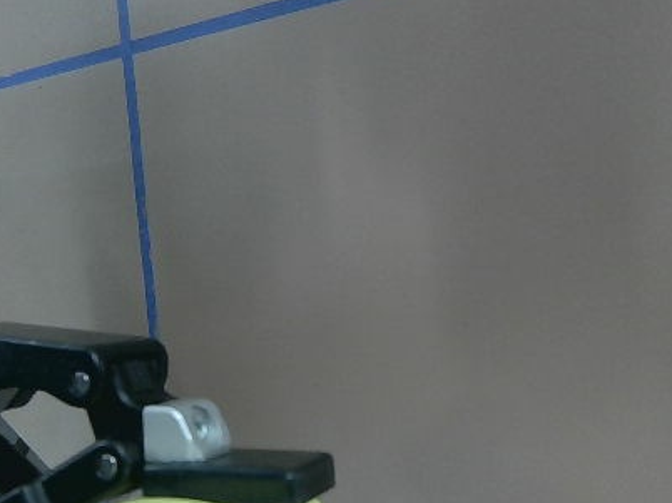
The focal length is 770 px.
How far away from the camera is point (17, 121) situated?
0.634 m

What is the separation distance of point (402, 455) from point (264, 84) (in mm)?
262

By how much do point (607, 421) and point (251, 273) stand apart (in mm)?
246

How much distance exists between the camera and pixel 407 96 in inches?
18.81

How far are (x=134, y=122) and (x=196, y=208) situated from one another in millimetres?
86

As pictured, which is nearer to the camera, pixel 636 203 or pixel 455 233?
pixel 636 203

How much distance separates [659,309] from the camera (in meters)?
0.421

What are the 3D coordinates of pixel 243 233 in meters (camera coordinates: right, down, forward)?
(-0.065, -0.013, 0.539)

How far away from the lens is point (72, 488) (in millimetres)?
196

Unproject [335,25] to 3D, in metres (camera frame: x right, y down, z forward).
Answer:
(-0.001, -0.143, 0.496)

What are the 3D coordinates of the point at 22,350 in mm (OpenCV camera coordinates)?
(-92, 29, 219)

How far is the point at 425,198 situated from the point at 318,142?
8.2 cm

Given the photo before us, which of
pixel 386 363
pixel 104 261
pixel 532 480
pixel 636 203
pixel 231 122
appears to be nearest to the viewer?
pixel 636 203

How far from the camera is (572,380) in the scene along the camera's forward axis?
1.455 feet

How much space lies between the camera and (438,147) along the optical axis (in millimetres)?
470

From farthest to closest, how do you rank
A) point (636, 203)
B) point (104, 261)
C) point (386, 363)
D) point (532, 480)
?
point (104, 261) → point (386, 363) → point (532, 480) → point (636, 203)

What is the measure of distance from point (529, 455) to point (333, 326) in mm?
145

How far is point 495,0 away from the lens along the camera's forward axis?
1.475 feet

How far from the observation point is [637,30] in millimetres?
418

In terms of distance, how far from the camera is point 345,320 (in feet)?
1.664

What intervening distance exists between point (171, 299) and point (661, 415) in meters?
0.337

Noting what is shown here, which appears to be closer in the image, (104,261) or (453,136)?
(453,136)

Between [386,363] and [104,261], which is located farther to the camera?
[104,261]
